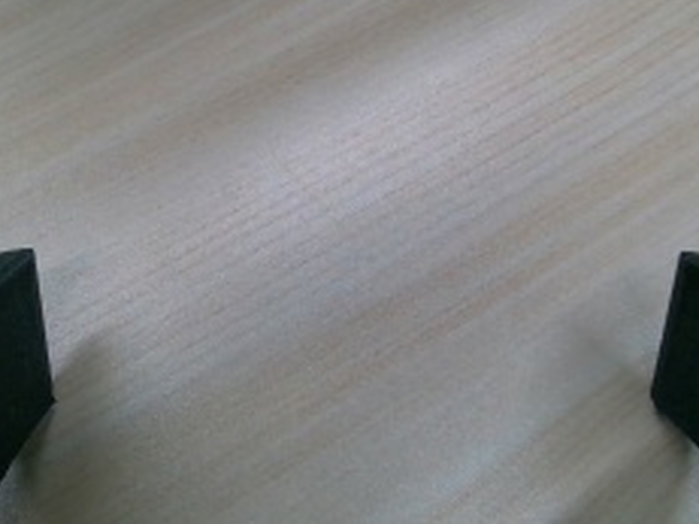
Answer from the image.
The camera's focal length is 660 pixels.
- Who's closer to the camera, the surface at <22, 201> or the surface at <131, 461>?
- The surface at <131, 461>
- In this image, is the surface at <298, 231> over 0.3 m away from the camera?
- No
- What distance separates the surface at <1, 53> from the camera?
- About 0.150 m
- Taking depth into account, what's the distance between the surface at <131, 461> and the surface at <643, 343>?
- About 0.097 m
- Measure how far the surface at <410, 274> and the surface at <298, 231> are from each other.
- About 0.024 m
